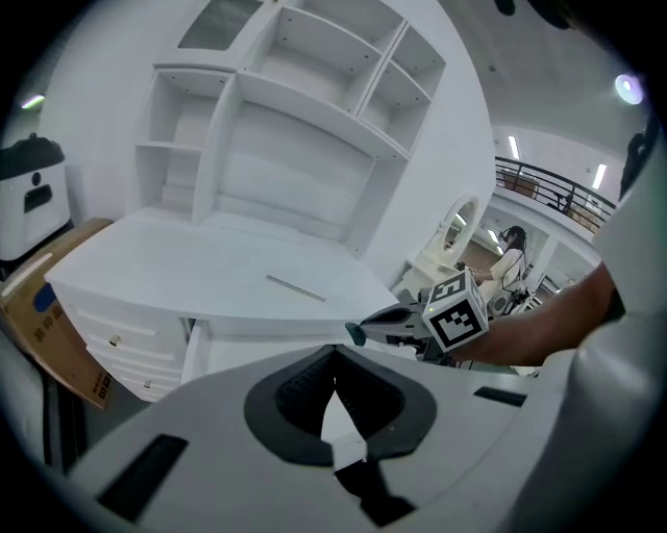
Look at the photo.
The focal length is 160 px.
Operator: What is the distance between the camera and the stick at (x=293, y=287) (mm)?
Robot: 372 mm.
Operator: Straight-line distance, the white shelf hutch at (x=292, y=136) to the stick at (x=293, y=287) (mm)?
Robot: 659 mm.
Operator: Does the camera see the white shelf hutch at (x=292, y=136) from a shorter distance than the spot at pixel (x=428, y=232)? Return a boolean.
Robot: True
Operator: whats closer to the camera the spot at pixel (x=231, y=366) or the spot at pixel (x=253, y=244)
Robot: The spot at pixel (x=231, y=366).
